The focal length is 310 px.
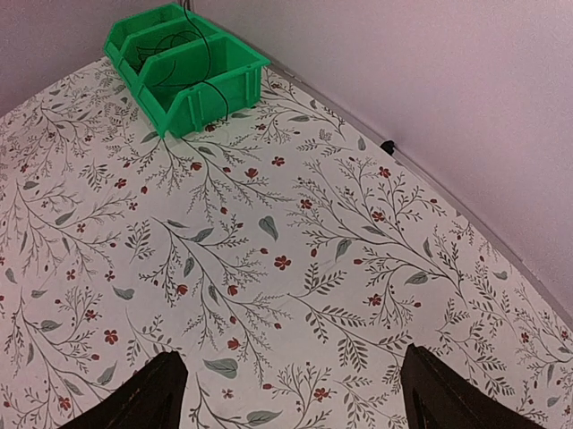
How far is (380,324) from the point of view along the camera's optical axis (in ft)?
0.96

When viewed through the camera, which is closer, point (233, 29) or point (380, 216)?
point (380, 216)

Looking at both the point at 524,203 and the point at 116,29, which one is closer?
the point at 524,203

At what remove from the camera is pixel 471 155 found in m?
0.36

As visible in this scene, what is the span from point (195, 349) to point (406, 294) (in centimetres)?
23.0

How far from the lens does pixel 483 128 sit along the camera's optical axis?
1.051ft

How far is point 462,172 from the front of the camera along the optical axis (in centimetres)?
38.3

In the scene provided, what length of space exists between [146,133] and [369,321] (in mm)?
392

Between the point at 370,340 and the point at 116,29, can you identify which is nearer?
the point at 370,340

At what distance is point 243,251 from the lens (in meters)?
0.33

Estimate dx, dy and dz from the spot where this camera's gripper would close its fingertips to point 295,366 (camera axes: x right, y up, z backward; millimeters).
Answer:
(6, -95, -172)

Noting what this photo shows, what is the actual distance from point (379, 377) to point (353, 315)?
71 millimetres

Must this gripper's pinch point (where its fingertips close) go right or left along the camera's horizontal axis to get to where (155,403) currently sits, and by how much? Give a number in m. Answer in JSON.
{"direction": "left", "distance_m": 0.042}

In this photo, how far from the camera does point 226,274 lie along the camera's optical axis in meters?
0.31

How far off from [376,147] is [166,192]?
11.78 inches

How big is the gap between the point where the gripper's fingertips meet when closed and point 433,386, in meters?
0.05

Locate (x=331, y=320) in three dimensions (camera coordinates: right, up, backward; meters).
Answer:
(0.044, -0.109, -0.293)

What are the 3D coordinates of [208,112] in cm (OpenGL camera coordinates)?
(-11.1, 14.0, -40.1)

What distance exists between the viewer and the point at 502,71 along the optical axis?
10.22 inches

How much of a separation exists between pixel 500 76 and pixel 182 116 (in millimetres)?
401

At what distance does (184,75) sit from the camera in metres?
0.44

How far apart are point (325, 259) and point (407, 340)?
0.13 m

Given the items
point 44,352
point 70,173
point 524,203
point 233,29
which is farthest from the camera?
point 233,29

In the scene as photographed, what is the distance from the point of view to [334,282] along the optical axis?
0.32m

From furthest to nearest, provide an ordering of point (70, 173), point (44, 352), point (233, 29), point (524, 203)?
point (233, 29) → point (70, 173) → point (524, 203) → point (44, 352)

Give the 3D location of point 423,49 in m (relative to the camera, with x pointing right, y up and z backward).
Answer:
(0.172, 0.206, -0.322)

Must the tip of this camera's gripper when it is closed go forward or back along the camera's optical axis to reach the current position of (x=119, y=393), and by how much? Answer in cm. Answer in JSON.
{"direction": "back", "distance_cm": 3.0}
